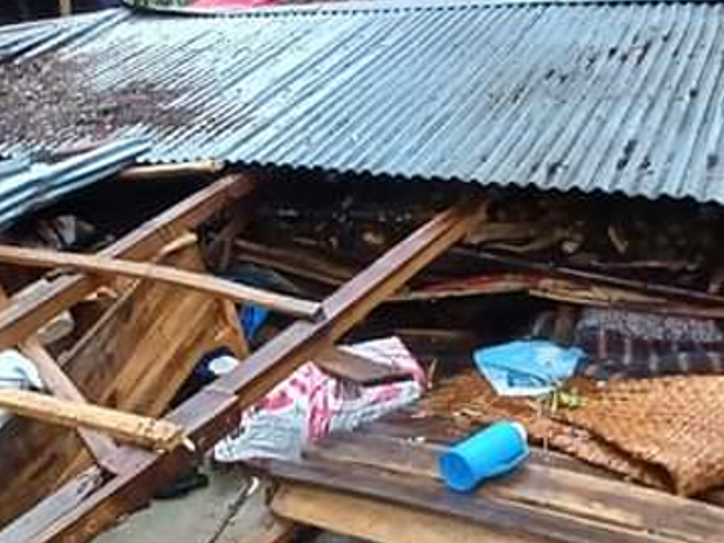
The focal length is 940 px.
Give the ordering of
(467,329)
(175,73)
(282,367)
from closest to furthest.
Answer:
(282,367), (467,329), (175,73)

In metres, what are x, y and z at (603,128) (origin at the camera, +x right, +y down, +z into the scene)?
(0.98, -0.59, 3.98)

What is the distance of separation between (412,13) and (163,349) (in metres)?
3.00

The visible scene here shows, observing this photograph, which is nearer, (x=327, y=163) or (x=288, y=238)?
(x=327, y=163)

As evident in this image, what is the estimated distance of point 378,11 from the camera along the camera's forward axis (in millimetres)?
5952

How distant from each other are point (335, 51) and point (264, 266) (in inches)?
55.5

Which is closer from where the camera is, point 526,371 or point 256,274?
point 526,371

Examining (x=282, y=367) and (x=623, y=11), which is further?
(x=623, y=11)

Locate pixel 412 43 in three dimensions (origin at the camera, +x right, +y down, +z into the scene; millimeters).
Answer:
(275, -1270, 5307)

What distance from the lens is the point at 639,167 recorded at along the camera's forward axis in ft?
12.0

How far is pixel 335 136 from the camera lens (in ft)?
14.2

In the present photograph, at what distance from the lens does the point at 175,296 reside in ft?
12.3

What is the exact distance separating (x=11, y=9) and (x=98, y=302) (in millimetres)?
8211

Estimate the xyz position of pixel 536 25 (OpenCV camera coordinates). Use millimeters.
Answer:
(936, -1336, 5232)

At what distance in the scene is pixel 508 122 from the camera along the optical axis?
418 cm

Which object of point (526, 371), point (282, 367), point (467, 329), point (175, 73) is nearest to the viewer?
point (282, 367)

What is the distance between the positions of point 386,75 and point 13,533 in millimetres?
3467

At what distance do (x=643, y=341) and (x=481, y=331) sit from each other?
0.83 metres

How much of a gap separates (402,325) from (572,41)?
168cm

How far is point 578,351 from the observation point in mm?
3941

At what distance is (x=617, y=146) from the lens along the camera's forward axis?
12.5 ft

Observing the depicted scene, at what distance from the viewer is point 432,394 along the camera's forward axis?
3764 millimetres

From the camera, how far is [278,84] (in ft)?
16.8
